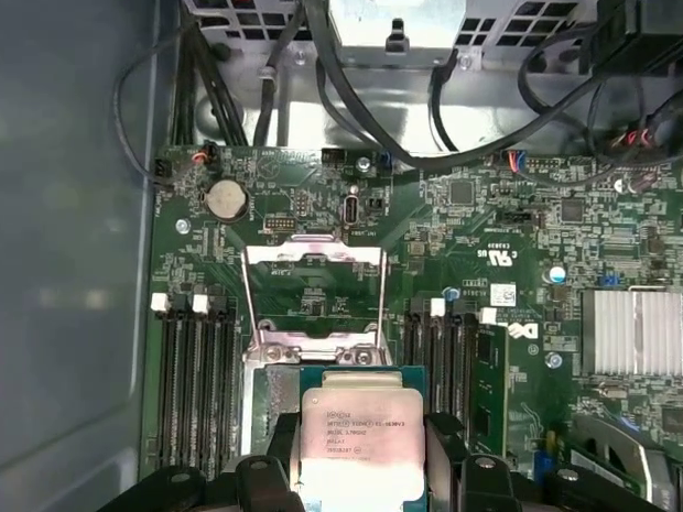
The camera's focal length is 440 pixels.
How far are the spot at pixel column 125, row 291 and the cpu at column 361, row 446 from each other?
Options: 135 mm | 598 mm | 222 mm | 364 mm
135 mm
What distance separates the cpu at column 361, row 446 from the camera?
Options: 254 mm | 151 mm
151 mm
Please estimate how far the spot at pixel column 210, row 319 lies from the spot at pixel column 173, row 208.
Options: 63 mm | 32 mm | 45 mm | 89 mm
63 mm
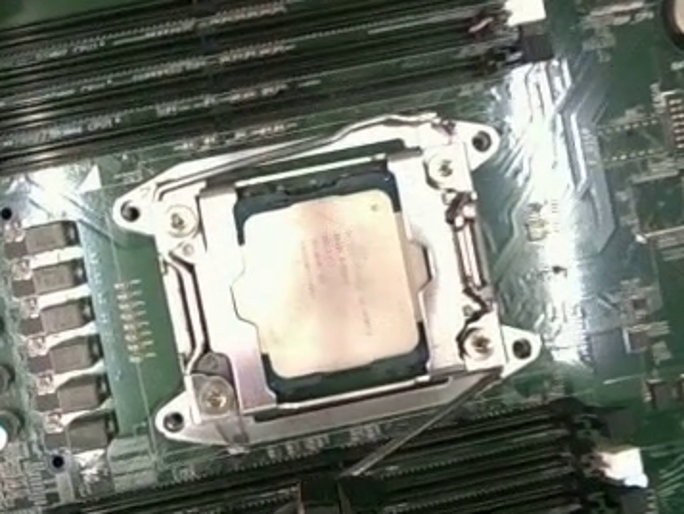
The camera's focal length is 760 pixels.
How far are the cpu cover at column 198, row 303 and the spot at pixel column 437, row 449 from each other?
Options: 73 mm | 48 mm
73 mm
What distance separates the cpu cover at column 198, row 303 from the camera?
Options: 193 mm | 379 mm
193 mm
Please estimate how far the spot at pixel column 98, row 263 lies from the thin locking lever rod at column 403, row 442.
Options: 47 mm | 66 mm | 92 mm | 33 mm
92 mm
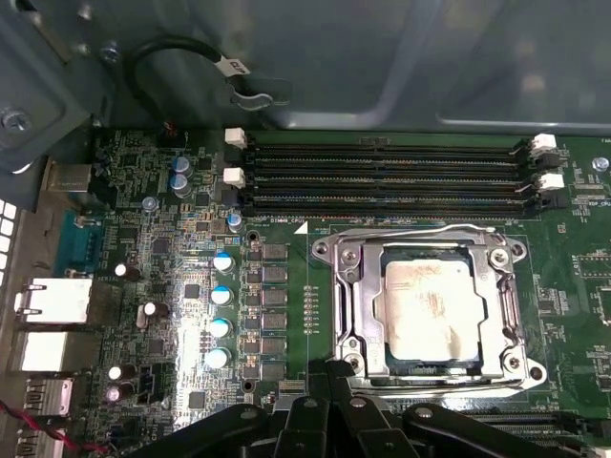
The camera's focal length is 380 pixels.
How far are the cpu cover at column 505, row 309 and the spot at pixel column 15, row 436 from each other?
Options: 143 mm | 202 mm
202 mm
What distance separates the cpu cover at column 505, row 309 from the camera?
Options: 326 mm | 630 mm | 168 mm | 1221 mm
168 mm
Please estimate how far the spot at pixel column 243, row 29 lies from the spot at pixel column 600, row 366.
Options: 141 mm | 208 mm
208 mm
